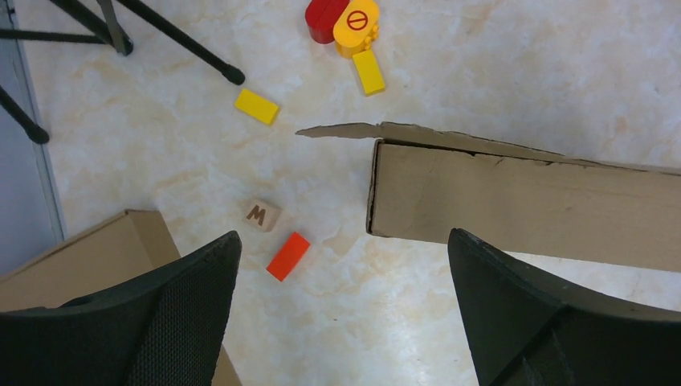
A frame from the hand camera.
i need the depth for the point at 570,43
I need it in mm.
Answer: 407mm
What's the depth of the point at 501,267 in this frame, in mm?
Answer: 100mm
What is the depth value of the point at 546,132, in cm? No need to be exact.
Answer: 40cm
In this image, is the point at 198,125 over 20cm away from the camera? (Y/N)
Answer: Y
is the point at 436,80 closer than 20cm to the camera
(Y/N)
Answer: N
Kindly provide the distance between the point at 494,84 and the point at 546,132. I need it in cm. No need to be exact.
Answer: 8cm
